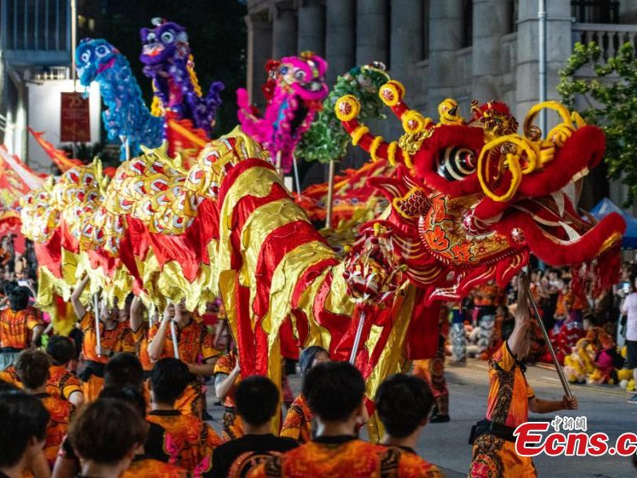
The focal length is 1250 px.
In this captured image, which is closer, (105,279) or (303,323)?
(303,323)

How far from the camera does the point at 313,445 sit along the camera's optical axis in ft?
15.2

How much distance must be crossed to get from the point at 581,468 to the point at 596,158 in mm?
4440

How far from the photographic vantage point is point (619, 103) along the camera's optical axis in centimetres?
1876

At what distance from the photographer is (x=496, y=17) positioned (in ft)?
79.0

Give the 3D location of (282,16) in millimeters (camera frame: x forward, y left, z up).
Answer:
(35028, 1018, 6218)

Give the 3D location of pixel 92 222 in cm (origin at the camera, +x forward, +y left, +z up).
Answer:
(1174, 212, 15)

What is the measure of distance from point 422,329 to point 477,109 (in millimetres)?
1380

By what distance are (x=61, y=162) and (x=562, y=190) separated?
363 inches

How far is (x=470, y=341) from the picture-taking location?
67.9 feet

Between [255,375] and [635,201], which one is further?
[635,201]

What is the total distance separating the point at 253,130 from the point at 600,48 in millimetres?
8231

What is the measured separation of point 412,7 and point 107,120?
16248 millimetres

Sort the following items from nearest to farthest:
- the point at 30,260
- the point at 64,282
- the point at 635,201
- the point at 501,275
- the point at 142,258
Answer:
the point at 501,275
the point at 142,258
the point at 64,282
the point at 635,201
the point at 30,260

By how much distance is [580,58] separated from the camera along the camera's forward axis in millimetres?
18716

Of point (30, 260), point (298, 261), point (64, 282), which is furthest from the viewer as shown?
point (30, 260)

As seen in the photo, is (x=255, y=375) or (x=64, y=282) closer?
(x=255, y=375)

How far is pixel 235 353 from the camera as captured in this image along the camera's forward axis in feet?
29.3

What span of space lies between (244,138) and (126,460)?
5.17 meters

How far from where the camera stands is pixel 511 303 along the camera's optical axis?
783 inches

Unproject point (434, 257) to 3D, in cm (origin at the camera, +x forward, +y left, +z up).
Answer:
(718, -66, -11)

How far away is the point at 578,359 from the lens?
54.1ft

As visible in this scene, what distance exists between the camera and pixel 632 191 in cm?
1823
